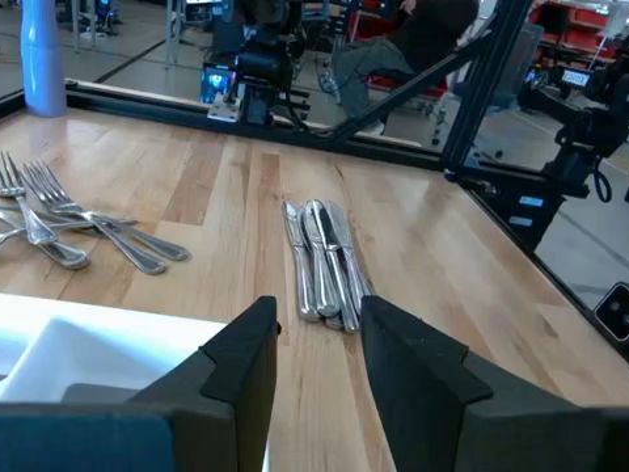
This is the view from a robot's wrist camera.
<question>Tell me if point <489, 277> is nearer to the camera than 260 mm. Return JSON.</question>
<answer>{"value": false}</answer>
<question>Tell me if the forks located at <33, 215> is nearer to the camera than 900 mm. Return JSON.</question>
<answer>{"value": true}</answer>
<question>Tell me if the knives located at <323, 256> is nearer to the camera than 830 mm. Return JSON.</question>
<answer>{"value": true}</answer>
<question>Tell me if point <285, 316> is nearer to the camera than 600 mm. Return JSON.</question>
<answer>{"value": true}</answer>
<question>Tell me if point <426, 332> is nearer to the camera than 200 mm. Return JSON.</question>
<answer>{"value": true}</answer>
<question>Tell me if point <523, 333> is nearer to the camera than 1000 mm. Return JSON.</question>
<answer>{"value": true}</answer>
